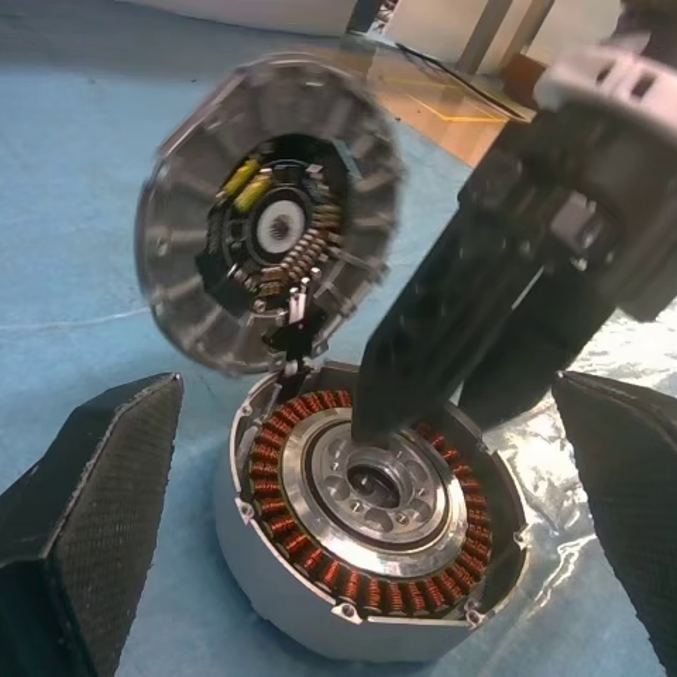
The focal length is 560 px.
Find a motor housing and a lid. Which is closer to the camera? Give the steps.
Motor housing: pixel (278, 557), depth ~ 13.3 cm
Lid: pixel (263, 233), depth ~ 15.9 cm
Comparison: 13.3 < 15.9
Answer: motor housing
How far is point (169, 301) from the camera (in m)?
0.141
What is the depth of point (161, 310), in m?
0.140
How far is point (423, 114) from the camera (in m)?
0.636
